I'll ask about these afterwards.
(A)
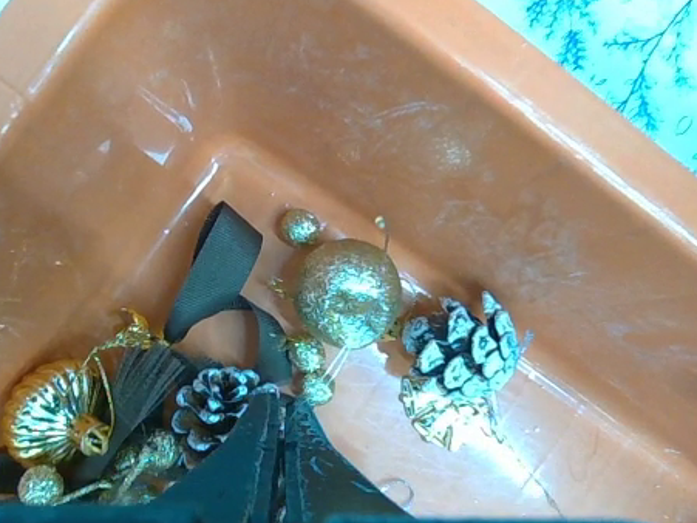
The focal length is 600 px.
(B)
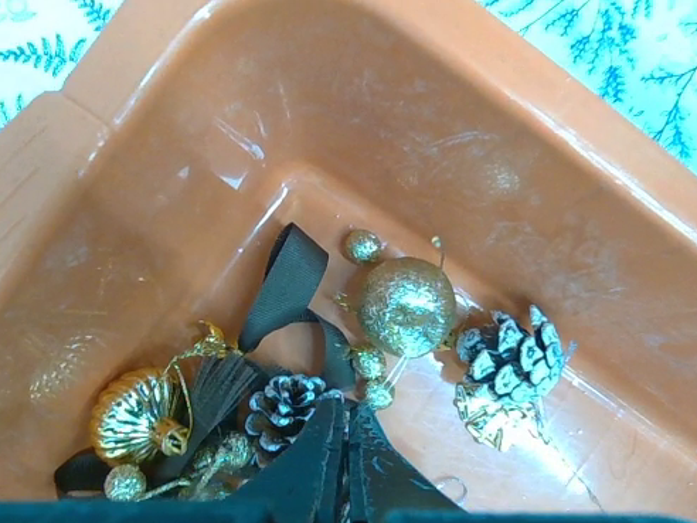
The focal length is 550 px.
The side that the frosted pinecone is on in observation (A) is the right.
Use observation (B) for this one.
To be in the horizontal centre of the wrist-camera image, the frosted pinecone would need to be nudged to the left.
